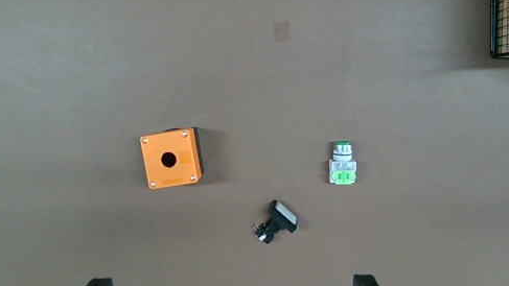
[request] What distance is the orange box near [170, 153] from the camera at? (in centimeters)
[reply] ~57.9 cm
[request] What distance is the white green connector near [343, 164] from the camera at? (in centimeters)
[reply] ~60.4 cm
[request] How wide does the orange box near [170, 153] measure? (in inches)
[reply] ~3.1 in
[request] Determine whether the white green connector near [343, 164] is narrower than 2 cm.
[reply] No
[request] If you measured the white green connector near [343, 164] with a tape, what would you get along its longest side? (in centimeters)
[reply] ~6.4 cm
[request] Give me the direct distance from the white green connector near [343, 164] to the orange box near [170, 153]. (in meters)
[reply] ~0.253 m
